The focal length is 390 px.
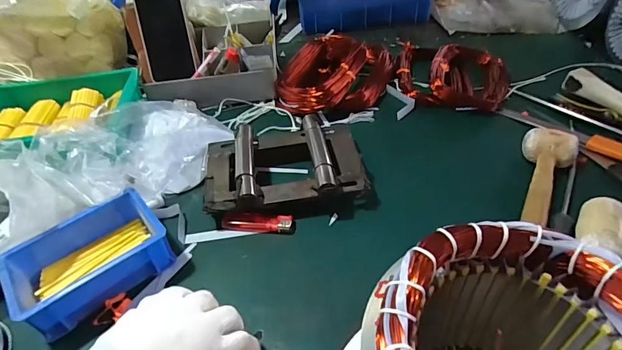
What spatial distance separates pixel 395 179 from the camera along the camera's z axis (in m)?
0.574

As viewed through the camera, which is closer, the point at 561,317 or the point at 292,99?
the point at 561,317

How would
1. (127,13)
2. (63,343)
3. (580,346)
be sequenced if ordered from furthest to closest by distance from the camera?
(127,13)
(63,343)
(580,346)

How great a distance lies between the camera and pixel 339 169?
0.493 meters

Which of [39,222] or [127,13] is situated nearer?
[39,222]

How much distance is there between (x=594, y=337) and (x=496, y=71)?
0.562 m

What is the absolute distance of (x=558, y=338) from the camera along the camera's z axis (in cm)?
24.3

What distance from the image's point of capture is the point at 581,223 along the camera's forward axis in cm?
40.9

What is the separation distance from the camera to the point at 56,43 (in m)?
0.670

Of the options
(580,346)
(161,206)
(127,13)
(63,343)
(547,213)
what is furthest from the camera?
(127,13)

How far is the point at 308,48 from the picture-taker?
688mm

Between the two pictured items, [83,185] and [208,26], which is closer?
[83,185]

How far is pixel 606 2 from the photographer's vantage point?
0.752 m

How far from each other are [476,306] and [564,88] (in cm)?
51.7

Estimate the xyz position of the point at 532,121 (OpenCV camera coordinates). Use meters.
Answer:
(0.337, -0.081, 0.600)

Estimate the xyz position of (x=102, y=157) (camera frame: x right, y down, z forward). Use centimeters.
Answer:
(-25.9, -2.2, 49.2)

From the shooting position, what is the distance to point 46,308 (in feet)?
1.185

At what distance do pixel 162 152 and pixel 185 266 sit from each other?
0.172 metres

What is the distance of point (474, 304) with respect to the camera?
267 millimetres

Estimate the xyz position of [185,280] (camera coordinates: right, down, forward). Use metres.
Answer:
(-0.132, 0.111, 0.414)

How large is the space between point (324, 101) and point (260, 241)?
0.875 ft

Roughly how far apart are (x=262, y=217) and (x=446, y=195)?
264 millimetres

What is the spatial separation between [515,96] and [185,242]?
22.19 inches
